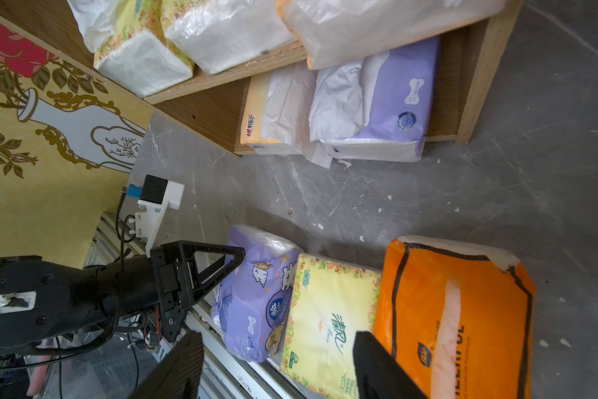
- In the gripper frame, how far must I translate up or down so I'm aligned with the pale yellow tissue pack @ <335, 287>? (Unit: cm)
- Down: 8.5 cm.
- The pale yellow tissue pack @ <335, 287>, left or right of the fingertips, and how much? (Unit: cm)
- Right: 6.1 cm.
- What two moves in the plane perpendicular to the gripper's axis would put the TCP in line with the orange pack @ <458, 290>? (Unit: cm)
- Right: 13.3 cm, then down: 3.7 cm.
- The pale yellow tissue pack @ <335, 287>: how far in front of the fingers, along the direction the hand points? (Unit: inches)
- About 4.7 in.
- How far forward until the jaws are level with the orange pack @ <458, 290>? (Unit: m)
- About 0.067 m.
